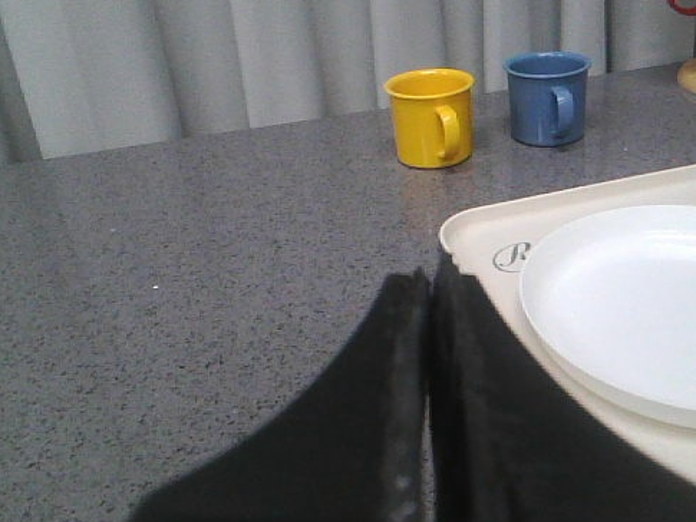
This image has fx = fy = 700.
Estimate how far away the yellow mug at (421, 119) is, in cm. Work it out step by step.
Real size ~ 7.0 cm
Edge pixels: (393, 124), (473, 112)
Size in the image = sqrt((473 - 393)**2 + (124 - 112)**2) = 81 px
Distance = focal length * real size / size in the image = 700 * 7.0 / 81 = 60.5 cm
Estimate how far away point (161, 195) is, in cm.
60.1
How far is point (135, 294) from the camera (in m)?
0.459
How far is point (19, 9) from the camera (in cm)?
64.5
